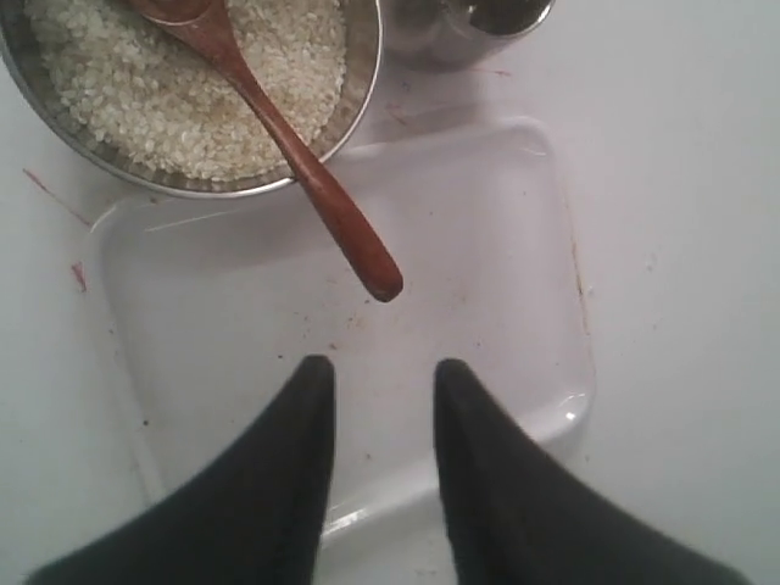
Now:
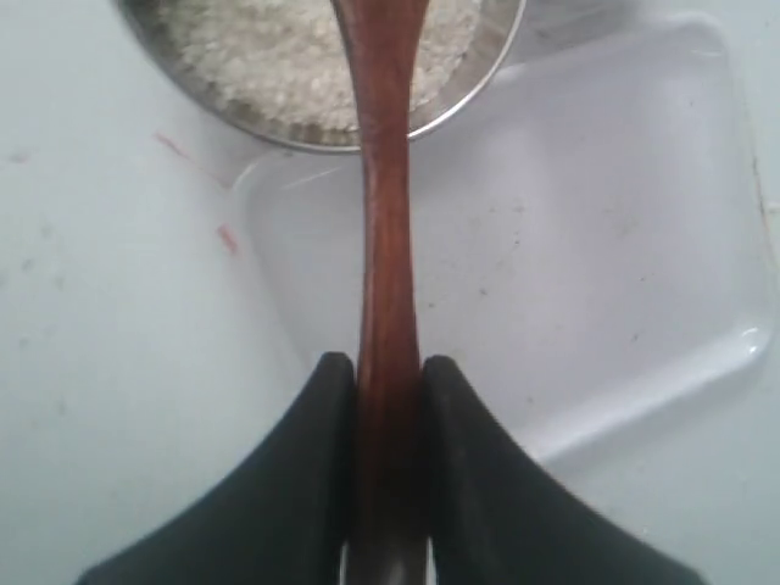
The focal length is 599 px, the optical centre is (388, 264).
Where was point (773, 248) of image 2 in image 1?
[590, 325]
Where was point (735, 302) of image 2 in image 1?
[558, 371]
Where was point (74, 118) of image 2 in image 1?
out of view
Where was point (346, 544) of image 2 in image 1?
moved
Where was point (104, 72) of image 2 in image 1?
out of view
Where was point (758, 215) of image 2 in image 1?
[577, 295]
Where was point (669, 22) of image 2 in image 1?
[507, 126]
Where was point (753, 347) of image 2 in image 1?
[572, 416]
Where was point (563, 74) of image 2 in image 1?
[416, 158]
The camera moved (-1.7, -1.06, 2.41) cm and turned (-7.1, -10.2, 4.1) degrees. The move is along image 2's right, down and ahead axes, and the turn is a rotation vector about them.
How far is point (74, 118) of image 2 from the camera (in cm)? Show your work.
Match in image 1: out of view, so can't triangulate
Estimated depth ≈ 24.3 cm
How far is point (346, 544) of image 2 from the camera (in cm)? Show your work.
Match in image 1: it moved, so can't triangulate
Estimated depth ≈ 10.0 cm
